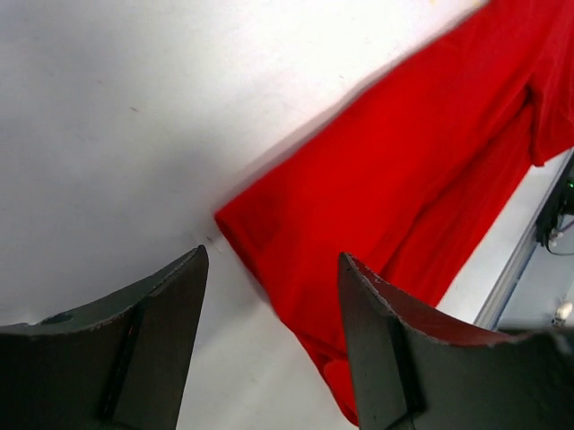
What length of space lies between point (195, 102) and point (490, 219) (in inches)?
13.75

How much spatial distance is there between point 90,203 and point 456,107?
0.264 m

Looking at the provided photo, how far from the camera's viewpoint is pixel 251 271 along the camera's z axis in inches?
7.39

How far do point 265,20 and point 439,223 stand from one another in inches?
8.90

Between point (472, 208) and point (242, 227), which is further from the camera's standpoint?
point (472, 208)

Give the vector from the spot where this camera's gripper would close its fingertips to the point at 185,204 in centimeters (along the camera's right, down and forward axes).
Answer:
(-3.8, -2.3, 0.4)

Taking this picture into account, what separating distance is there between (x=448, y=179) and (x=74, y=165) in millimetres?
278

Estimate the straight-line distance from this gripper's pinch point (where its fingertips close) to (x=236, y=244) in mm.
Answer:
32

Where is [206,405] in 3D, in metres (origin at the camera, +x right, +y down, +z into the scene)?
(-0.043, 0.102, 0.189)

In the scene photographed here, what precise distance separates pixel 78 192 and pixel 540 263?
0.761m

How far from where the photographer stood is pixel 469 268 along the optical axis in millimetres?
409

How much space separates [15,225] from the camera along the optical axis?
0.115 metres

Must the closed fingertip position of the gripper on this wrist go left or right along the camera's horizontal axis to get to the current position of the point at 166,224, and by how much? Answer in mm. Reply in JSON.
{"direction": "left", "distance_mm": 45}

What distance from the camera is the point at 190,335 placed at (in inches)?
4.99

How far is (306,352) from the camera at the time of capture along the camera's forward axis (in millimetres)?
238

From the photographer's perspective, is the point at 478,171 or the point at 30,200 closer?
the point at 30,200

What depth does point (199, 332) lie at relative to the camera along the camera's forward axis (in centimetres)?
17.4

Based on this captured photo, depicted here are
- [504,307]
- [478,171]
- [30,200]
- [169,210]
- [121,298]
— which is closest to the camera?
[121,298]

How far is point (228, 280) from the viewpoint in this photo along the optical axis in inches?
7.05

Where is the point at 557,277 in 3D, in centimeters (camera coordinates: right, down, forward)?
(62.8, 13.9, 80.2)

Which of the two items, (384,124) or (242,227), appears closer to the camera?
(242,227)

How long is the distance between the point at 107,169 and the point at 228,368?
0.409ft

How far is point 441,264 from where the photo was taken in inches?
12.48

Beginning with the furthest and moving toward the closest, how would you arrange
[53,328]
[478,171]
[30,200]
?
[478,171], [30,200], [53,328]

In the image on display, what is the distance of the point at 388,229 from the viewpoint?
25.9 centimetres

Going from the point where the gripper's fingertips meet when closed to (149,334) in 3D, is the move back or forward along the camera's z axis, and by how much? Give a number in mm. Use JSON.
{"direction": "back", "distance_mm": 60}

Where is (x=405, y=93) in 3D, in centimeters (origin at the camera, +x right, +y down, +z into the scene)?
(8.0, -8.3, 23.3)
